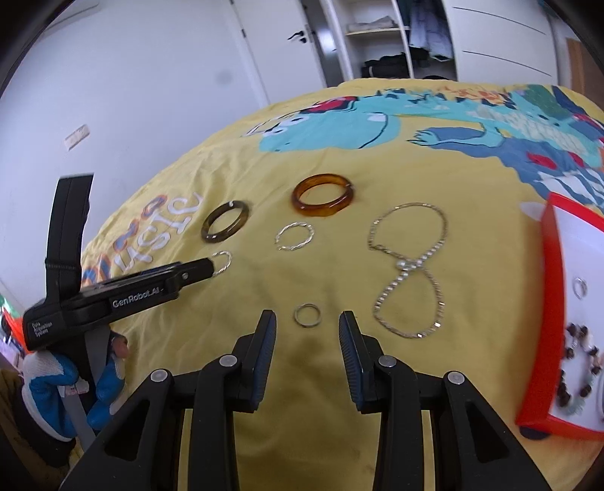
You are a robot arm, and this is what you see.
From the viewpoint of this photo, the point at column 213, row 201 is 13.9 inches away.
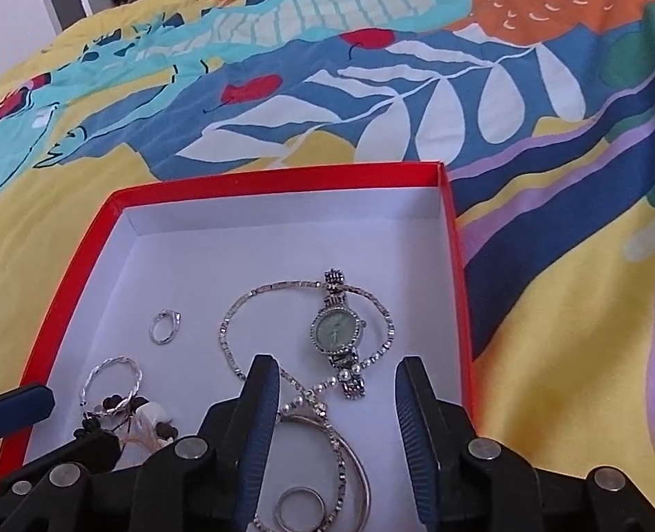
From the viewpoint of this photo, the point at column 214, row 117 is 14.0 inches away.
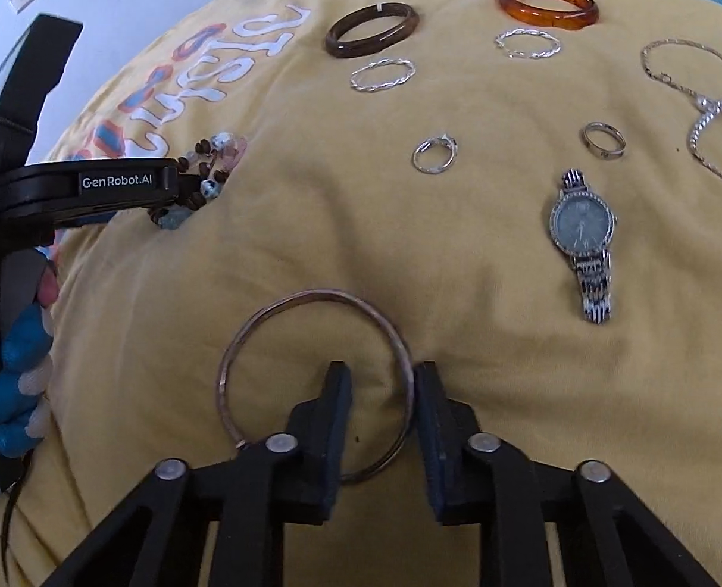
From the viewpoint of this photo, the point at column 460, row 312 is 4.5 inches away.
